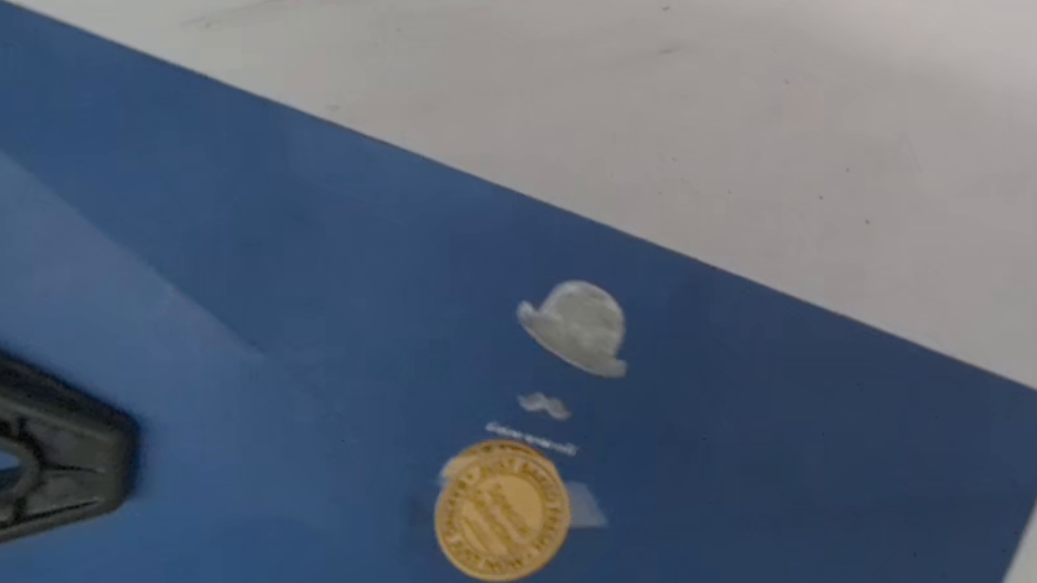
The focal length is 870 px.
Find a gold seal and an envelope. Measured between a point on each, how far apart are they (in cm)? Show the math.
Gold seal: pixel (497, 514), depth ≈ 15.3 cm
Envelope: pixel (333, 314), depth ≈ 14.6 cm
Gap in the image plane ≈ 4.3 cm
Depth gap = 15.3 - 14.6 = 0.7 cm
Distance = √(gap in the image plane² + depth gap²) = √(4.3² + 0.7²) = 4.4 cm
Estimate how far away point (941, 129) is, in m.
0.361
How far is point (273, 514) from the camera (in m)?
0.152
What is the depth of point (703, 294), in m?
0.155
